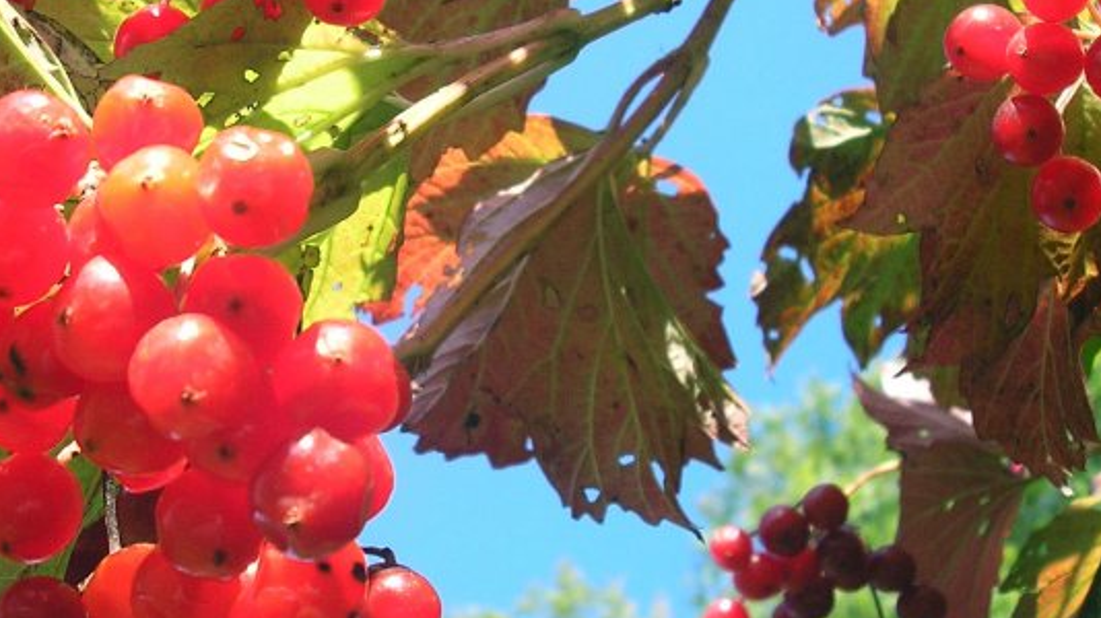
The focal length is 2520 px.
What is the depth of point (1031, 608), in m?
0.395
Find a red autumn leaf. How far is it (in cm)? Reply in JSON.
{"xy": [1009, 270], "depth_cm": 29.1}
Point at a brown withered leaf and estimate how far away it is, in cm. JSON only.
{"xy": [574, 320], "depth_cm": 32.4}
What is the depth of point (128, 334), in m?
0.219
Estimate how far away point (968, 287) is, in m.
0.293
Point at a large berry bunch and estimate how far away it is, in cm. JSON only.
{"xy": [161, 423], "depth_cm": 21.3}
